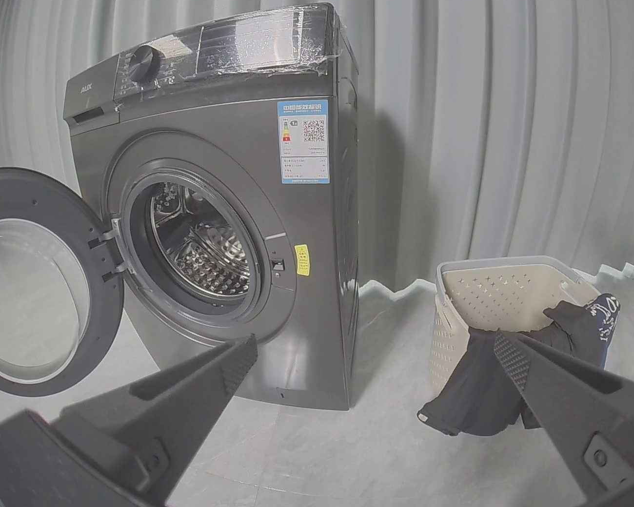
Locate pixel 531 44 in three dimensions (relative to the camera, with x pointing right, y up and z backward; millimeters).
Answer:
(688, 682, -457)

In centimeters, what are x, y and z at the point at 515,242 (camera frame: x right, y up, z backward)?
(83.0, 1.9, -86.6)

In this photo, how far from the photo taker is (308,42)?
9.60 inches

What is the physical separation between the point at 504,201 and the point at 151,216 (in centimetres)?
109.9

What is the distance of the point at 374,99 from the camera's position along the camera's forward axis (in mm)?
746

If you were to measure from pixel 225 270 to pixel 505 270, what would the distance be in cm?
76.7

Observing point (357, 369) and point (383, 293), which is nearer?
point (357, 369)

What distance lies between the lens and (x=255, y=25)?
0.820 feet

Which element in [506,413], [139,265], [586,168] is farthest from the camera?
[586,168]

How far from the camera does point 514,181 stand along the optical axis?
70.3 centimetres

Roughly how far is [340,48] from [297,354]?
21.48 inches

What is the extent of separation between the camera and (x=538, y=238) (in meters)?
0.79

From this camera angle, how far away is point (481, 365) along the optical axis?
376mm

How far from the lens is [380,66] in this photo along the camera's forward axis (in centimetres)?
68.1

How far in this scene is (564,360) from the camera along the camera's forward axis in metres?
0.06

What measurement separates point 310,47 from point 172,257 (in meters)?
0.57

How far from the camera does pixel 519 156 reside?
2.151 feet

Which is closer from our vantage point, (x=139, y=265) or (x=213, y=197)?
(x=213, y=197)

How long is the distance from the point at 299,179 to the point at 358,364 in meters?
0.64

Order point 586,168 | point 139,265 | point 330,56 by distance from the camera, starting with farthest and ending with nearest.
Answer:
point 586,168 → point 139,265 → point 330,56

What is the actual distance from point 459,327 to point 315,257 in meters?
0.30

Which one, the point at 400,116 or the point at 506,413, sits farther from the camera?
the point at 400,116

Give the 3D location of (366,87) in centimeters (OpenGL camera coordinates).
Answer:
(14.8, 54.4, -71.2)
